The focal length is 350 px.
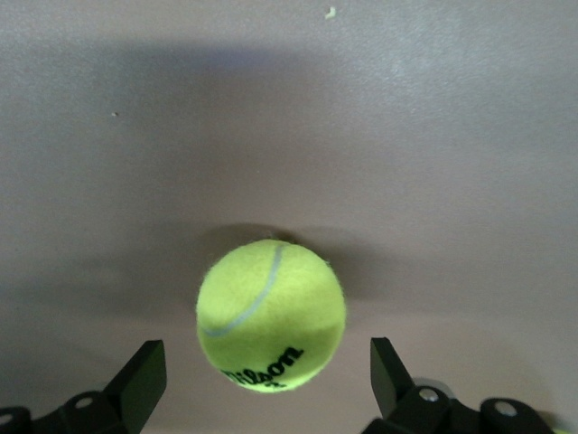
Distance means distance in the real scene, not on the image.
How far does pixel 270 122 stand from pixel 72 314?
16.2 centimetres

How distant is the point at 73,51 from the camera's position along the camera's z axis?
15.2 cm

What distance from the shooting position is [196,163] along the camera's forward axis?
170 millimetres

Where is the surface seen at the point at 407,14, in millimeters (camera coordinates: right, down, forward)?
(49, -85, 145)

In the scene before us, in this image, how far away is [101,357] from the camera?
21.6 centimetres

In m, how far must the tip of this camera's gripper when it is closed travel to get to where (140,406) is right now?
0.059

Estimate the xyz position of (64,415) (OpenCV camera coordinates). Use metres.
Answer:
(-0.065, 0.056, 0.099)

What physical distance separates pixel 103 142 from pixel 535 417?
0.194m

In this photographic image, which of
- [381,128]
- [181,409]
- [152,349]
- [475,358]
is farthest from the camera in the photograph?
[181,409]

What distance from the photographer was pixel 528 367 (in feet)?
0.704

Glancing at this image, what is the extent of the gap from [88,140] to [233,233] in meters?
0.083

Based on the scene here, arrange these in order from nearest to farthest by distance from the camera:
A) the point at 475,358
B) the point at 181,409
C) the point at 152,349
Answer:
the point at 152,349
the point at 475,358
the point at 181,409

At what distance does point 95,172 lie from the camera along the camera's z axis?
17.2 cm

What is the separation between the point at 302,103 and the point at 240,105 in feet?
0.092

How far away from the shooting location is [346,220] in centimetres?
18.0

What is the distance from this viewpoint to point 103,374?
0.222 m

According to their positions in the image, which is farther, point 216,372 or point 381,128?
point 216,372

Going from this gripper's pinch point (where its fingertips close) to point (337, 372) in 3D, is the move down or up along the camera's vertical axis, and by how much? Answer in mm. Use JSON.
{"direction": "down", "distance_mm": 36}

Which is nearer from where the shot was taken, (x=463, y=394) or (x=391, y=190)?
(x=391, y=190)

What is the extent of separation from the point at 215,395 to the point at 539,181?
0.739 ft

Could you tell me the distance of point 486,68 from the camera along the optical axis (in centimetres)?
15.2

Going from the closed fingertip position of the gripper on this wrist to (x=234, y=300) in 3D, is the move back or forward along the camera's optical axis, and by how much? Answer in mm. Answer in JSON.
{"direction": "back", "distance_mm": 19}

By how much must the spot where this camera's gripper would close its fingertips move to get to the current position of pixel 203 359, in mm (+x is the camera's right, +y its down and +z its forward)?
(-44, 28, 52)

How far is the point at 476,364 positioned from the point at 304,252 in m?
0.142

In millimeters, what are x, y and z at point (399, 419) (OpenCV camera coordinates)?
(29, 54, 93)

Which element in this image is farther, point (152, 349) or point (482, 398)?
point (482, 398)

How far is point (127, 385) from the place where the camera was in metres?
0.115
